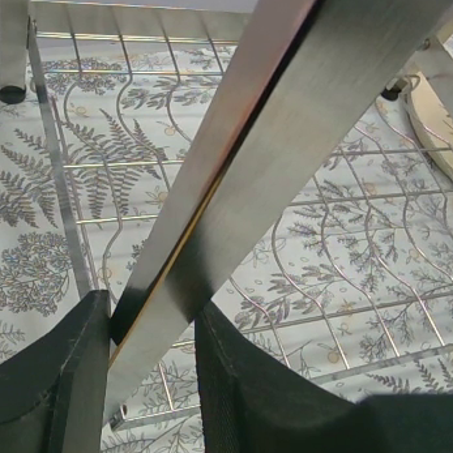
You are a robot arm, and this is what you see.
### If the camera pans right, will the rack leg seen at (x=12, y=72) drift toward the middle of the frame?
no

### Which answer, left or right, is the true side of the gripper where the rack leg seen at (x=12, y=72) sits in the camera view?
left

